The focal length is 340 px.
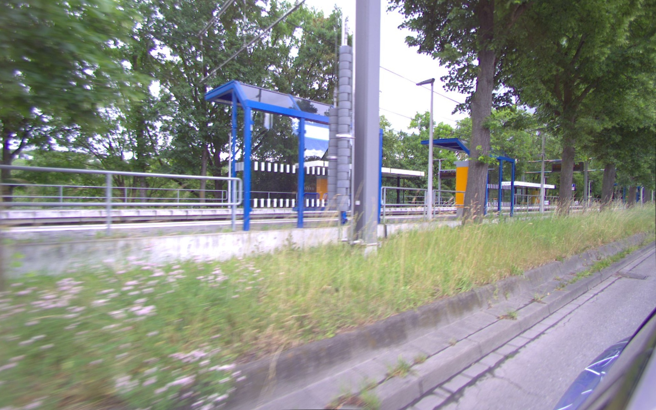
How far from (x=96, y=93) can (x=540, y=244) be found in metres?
7.69

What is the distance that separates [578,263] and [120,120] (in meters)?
28.3

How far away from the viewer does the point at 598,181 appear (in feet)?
221

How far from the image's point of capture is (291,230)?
21.1ft

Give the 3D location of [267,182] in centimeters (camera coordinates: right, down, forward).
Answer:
(-448, -144, 2716)

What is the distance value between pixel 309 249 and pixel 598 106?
11900mm

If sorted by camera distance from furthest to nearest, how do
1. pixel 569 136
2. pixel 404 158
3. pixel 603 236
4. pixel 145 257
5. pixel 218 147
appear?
pixel 404 158, pixel 218 147, pixel 569 136, pixel 603 236, pixel 145 257

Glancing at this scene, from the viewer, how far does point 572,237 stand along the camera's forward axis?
785 centimetres

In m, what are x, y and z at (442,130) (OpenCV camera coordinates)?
(14.04, -7.95, 39.86)

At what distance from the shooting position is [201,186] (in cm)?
2783

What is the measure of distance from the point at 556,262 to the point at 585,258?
180cm

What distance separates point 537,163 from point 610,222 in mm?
48301

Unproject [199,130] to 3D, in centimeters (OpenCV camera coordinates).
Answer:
(-622, -343, 1694)

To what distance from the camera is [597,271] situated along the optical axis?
6.64 m

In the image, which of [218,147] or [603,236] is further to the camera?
[218,147]

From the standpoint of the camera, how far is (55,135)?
20.0 meters

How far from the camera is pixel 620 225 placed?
1039cm

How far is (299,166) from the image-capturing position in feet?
22.2

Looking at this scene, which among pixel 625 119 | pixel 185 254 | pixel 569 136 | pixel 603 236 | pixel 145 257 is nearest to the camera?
pixel 145 257

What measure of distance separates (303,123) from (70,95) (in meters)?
4.30

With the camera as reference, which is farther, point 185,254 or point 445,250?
point 445,250

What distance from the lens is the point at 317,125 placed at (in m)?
7.18

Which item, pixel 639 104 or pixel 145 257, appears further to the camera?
pixel 639 104
